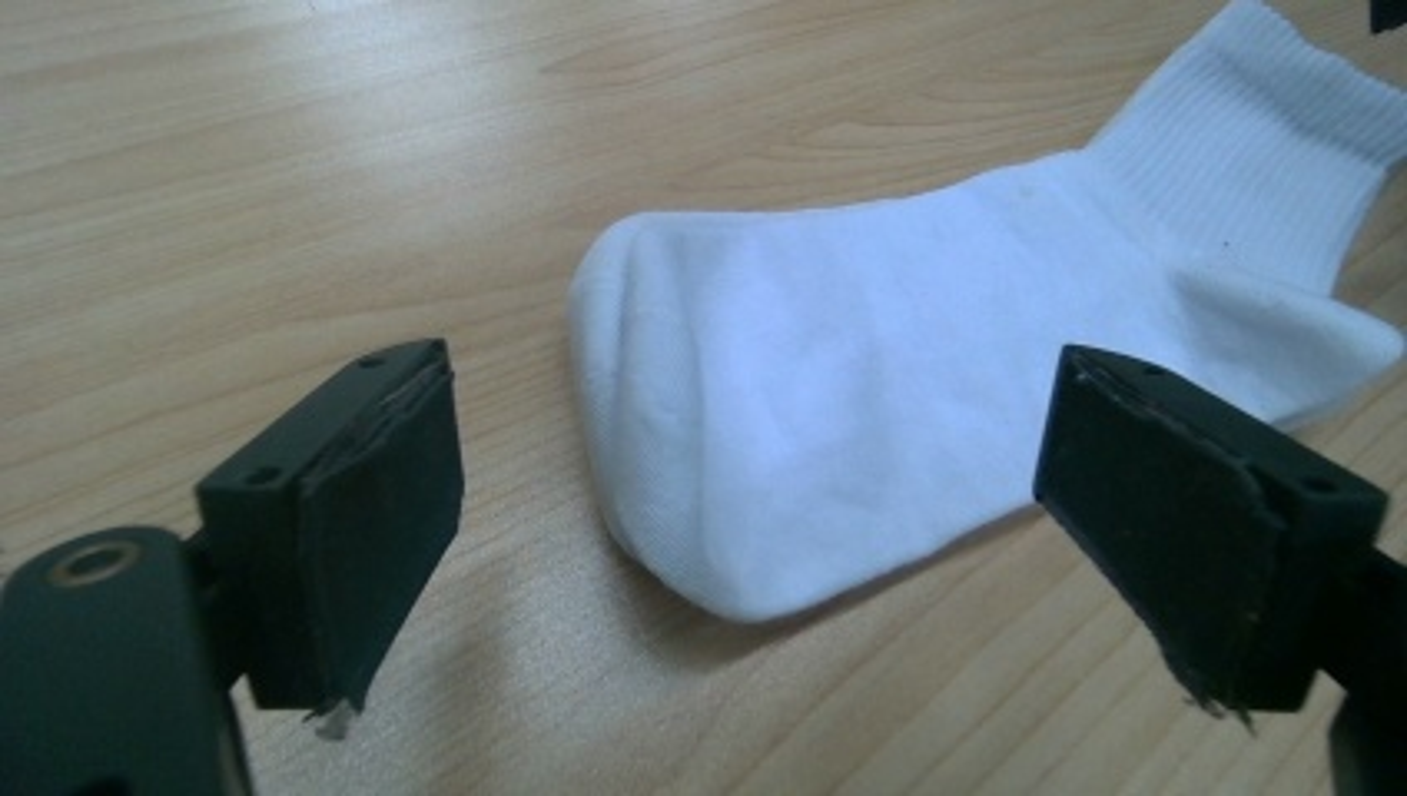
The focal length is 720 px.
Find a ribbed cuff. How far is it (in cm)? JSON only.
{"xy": [1252, 144], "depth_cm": 21.4}
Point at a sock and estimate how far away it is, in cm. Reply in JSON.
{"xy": [817, 346], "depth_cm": 15.9}
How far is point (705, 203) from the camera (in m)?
0.183
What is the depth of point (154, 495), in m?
0.126
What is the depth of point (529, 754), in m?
0.114
